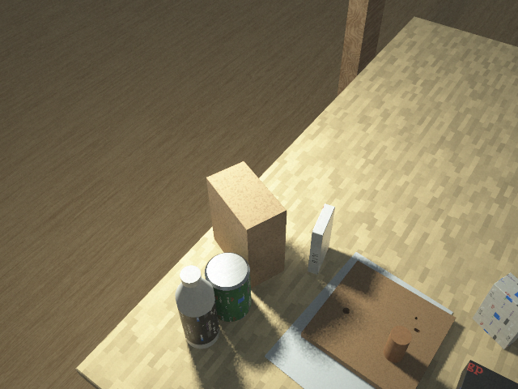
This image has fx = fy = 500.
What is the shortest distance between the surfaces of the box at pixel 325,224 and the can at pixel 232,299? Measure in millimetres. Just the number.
120
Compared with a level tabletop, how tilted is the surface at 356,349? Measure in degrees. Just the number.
0
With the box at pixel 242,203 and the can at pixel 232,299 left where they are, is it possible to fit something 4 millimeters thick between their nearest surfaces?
yep
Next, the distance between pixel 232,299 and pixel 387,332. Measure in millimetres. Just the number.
265
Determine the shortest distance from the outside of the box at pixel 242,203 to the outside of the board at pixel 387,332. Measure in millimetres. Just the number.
100
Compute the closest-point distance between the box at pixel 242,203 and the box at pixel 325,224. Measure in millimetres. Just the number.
44
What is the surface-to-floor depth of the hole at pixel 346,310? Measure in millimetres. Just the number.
11
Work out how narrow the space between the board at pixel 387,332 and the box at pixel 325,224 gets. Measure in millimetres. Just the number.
46
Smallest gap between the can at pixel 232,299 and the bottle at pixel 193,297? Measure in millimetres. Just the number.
5
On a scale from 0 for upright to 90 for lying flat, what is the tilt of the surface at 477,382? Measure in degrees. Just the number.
90
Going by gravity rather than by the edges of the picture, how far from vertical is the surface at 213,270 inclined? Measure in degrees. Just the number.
90
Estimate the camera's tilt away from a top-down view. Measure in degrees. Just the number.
42
